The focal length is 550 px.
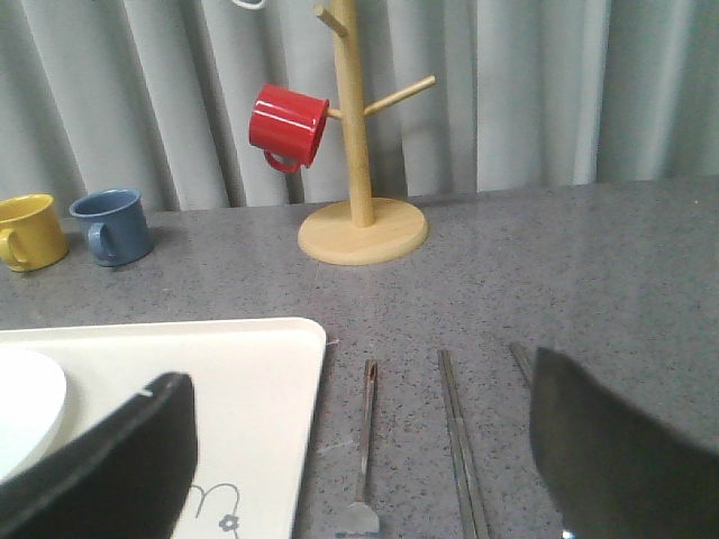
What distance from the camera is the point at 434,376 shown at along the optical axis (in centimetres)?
41.7

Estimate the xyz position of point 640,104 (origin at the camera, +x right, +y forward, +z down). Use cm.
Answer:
(33.5, 65.6, -17.8)

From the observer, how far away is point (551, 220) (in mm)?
613

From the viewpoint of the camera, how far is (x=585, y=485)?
3.69 inches

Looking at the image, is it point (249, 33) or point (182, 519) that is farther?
point (249, 33)

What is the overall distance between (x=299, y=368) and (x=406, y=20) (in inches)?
15.86

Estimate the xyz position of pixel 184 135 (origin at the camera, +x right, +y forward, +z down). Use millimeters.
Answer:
(-212, 687, -150)

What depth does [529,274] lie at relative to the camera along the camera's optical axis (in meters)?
0.524

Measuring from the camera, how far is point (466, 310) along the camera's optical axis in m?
0.484

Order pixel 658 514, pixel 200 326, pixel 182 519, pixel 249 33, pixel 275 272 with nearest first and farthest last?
pixel 658 514 → pixel 182 519 → pixel 200 326 → pixel 275 272 → pixel 249 33

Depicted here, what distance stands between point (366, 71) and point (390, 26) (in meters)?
0.058

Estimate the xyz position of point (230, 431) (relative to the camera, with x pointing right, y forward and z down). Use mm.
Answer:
(-87, 388, 122)

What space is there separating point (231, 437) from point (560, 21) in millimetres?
546

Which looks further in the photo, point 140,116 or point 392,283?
point 140,116

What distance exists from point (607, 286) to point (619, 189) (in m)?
0.224

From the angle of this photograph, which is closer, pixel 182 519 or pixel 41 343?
pixel 182 519

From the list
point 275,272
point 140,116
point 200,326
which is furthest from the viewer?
point 140,116

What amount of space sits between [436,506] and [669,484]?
0.912 ft

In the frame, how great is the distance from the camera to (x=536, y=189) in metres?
0.691

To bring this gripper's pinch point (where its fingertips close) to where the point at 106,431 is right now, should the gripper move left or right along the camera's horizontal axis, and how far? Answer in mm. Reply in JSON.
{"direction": "left", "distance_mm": 42}

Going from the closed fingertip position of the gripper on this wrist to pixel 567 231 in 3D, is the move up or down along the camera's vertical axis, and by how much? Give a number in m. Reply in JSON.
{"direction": "up", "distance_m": 0.058}

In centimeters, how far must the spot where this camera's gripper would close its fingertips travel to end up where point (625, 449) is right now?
5.1

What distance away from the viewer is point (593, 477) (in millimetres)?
91

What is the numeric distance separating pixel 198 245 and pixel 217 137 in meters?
0.154

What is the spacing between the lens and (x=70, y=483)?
0.074m

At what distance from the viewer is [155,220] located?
2.366 feet

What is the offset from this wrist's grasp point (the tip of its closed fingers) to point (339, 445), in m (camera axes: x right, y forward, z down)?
(-0.014, 0.253, 0.094)
